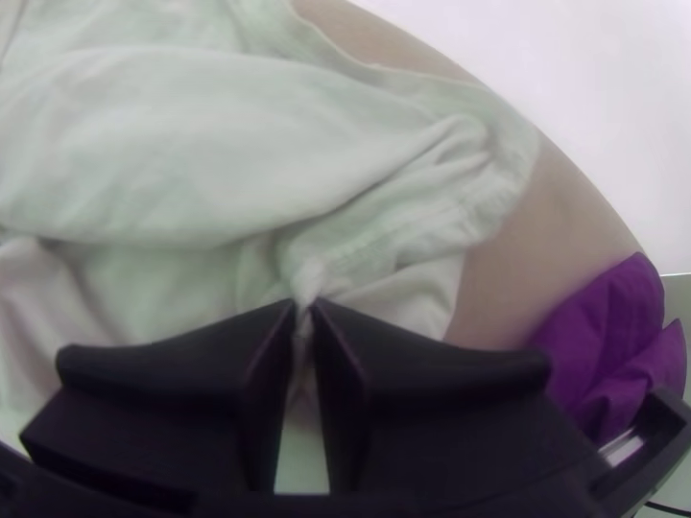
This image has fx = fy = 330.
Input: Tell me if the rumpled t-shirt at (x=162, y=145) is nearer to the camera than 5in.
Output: yes
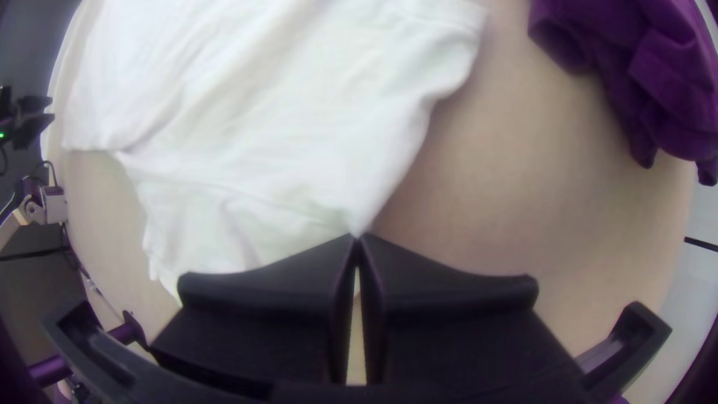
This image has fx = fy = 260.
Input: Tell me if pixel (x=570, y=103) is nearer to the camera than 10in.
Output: yes
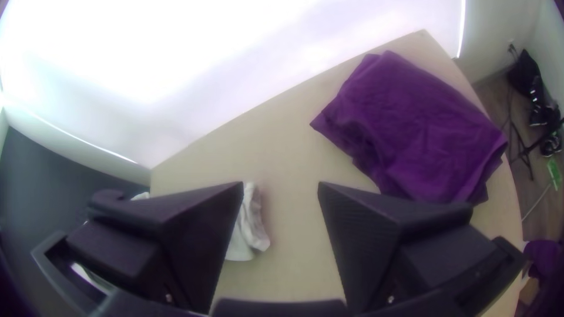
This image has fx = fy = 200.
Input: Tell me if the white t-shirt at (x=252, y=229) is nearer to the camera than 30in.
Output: yes
